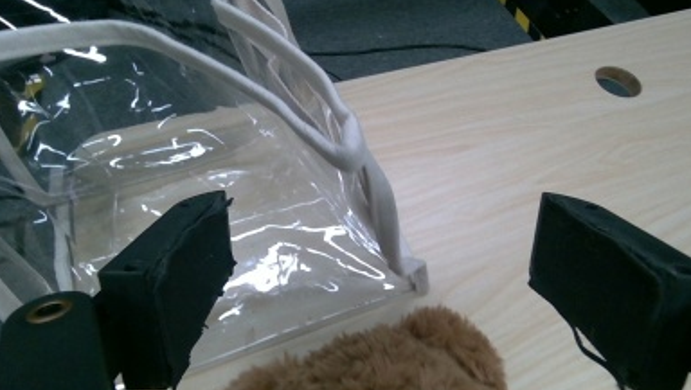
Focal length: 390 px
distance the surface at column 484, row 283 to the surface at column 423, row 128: 15.9 centimetres
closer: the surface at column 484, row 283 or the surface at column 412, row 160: The surface at column 484, row 283
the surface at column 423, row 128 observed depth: 38.1 centimetres
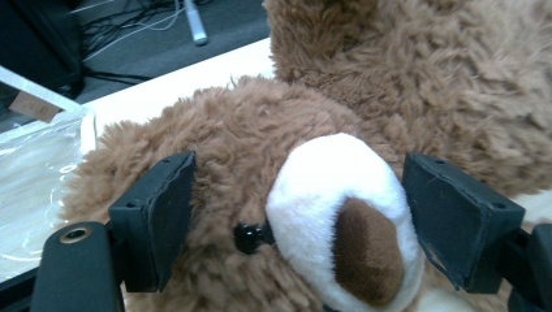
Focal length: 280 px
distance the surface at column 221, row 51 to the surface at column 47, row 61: 79.5 centimetres
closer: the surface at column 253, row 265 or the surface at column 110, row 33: The surface at column 253, row 265
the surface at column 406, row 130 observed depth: 13.6 centimetres
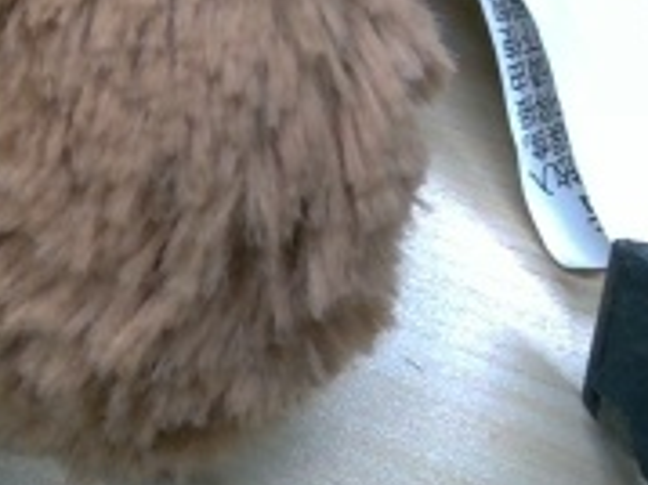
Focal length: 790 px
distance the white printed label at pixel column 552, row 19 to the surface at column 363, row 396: 6.4 centimetres
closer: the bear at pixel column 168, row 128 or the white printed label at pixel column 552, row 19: The bear
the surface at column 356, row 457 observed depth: 11.5 centimetres
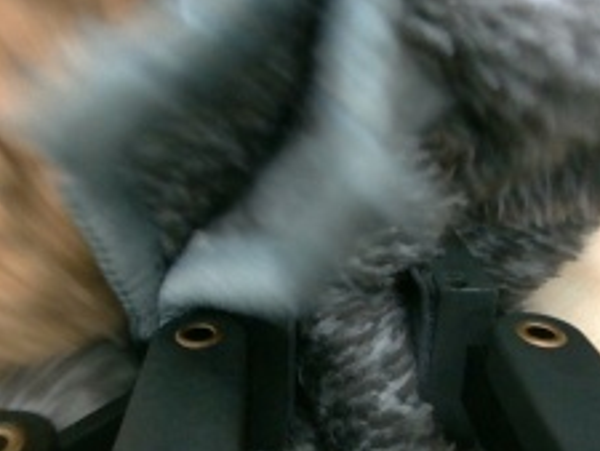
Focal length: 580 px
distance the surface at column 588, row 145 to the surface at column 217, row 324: 5.6 centimetres
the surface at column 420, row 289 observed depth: 8.0 centimetres
